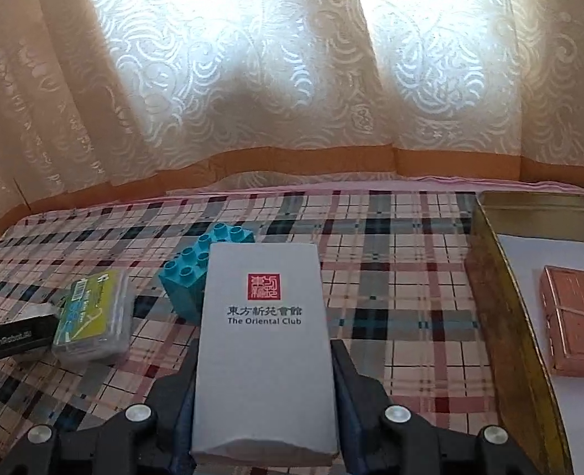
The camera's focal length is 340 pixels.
**Question:** Distance to the spot at pixel [230, 192] exceeds distance to the spot at pixel [368, 17] by how much?
**Answer:** I'd say 4.7 inches.

**Question:** Which is more close to camera, the spot at pixel [402, 445] or the spot at pixel [415, 292]?
**Answer:** The spot at pixel [402, 445] is closer.

**Question:** Quick one: depth of the spot at pixel [526, 319]?
**Answer:** Roughly 4.4 inches from the viewpoint.

**Question:** The spot at pixel [109, 10] and the spot at pixel [183, 334]: which of them is farther from the lens?
**Answer:** The spot at pixel [109, 10] is further away.

